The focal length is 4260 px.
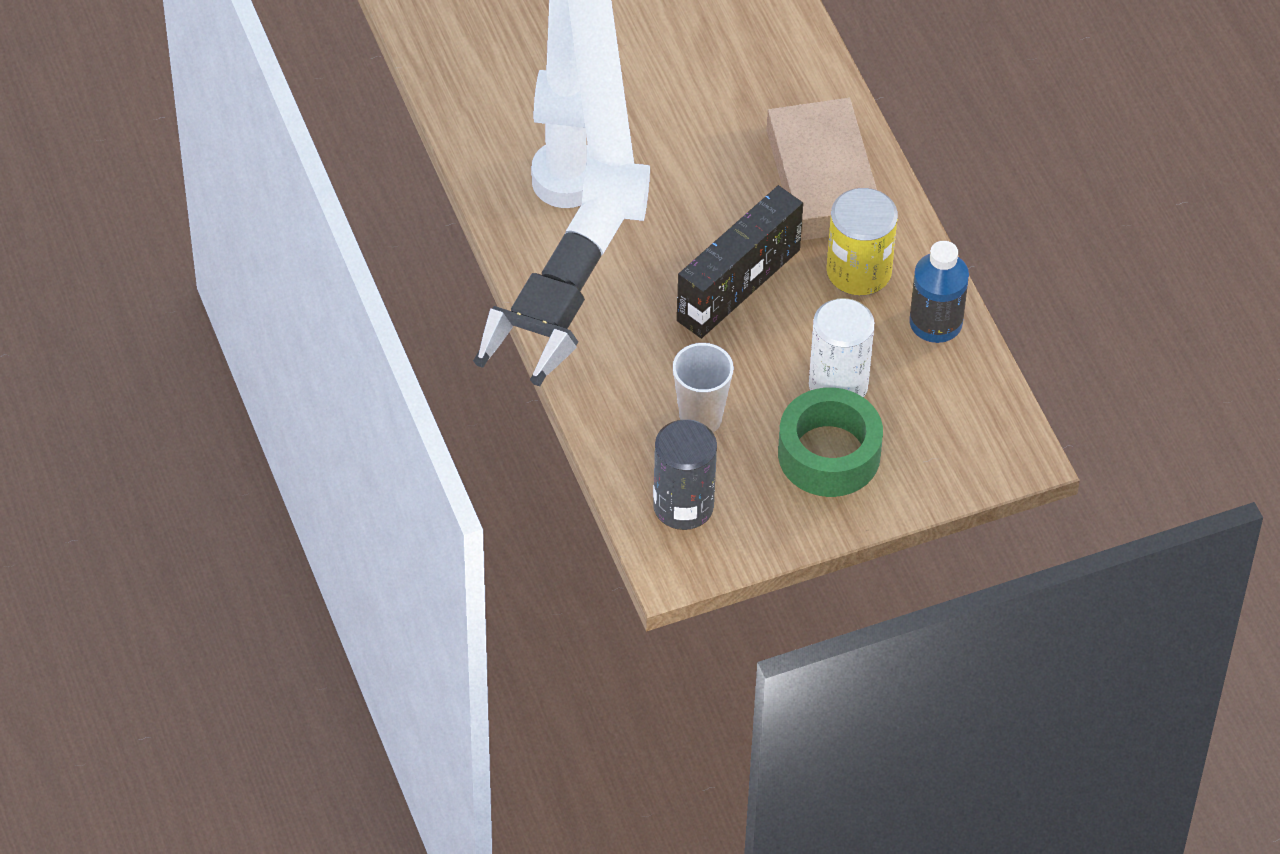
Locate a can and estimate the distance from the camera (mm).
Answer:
[841, 346], 4615 mm

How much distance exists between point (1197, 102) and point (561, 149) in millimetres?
1350

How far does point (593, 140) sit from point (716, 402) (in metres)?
0.331

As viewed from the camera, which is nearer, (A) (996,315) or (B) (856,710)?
(B) (856,710)

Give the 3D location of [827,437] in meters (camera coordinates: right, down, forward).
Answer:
(0.206, 0.012, 4.690)

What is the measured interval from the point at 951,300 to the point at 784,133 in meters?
0.321

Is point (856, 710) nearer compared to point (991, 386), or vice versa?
point (856, 710)

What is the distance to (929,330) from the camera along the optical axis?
15.586 feet

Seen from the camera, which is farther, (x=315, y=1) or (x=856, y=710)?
(x=315, y=1)

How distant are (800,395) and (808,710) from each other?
0.596 metres

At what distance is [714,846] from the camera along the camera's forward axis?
5.160 meters

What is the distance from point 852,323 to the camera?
182.23 inches

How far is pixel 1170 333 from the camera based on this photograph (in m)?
5.616

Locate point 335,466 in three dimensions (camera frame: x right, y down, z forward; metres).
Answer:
(-0.353, 0.046, 4.945)

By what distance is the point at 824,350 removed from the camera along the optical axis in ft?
15.200

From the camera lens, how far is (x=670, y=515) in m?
4.595

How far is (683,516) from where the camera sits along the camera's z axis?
4.591m

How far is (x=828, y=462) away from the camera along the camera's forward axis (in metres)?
4.612
